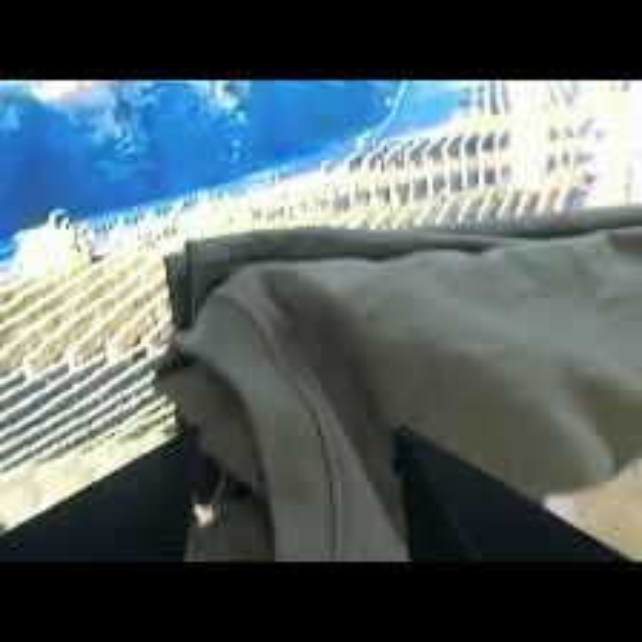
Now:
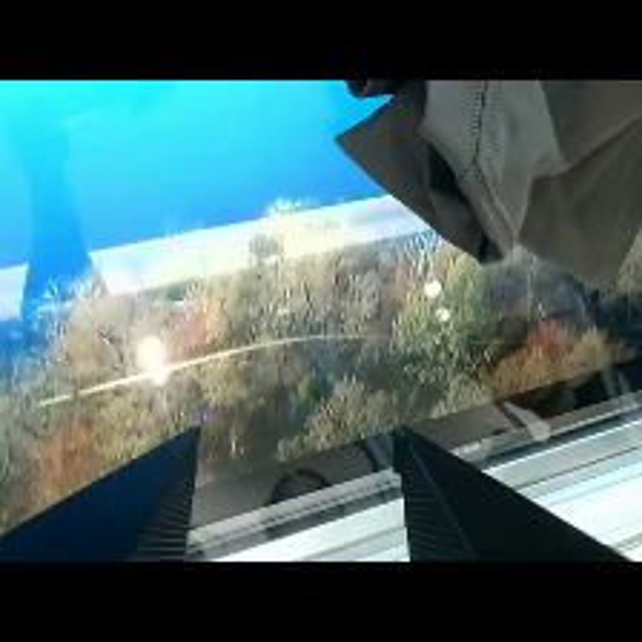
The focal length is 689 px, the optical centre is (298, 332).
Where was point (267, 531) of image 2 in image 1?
out of view
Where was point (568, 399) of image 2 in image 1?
out of view
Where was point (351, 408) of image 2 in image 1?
out of view
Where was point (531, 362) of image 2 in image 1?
out of view
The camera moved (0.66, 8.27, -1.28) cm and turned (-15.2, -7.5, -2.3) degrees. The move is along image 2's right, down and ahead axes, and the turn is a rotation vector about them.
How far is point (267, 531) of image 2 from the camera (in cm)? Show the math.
Same point in image 1: out of view, so can't triangulate
Depth ≈ 49.4 cm
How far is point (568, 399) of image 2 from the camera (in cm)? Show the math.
Same point in image 1: out of view, so can't triangulate
Depth ≈ 52.1 cm
